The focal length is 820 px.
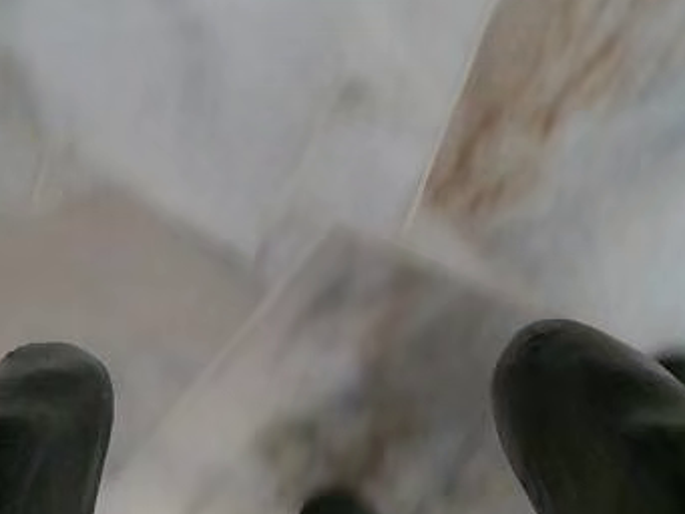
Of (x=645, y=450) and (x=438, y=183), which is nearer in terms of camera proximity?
(x=645, y=450)

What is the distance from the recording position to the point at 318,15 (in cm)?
66.3

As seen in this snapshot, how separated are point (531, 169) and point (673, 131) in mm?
116

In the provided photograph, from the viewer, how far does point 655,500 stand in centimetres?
7.0

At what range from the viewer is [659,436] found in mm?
74

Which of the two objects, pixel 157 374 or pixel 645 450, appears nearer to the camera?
pixel 645 450

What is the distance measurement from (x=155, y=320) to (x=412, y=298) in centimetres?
20.2

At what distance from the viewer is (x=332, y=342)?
63.5cm

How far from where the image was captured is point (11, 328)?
618mm

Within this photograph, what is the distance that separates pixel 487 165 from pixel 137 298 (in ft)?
0.962

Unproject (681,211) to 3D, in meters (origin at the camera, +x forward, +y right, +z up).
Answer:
(0.667, 0.265, 0.033)

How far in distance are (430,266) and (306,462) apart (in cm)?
18.2

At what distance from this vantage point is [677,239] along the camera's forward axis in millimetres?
664

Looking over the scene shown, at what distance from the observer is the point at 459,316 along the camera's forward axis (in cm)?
64.5

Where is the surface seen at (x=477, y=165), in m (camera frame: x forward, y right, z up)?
(0.658, 0.105, 0.070)

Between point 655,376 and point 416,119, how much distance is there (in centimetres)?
58.5

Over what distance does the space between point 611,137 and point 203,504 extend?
16.94 inches

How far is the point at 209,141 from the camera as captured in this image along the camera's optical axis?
0.646 m

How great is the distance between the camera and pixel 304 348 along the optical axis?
633mm

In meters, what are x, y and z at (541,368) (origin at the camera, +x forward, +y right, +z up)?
(0.097, 0.023, -0.013)

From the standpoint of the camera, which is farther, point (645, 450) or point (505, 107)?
point (505, 107)
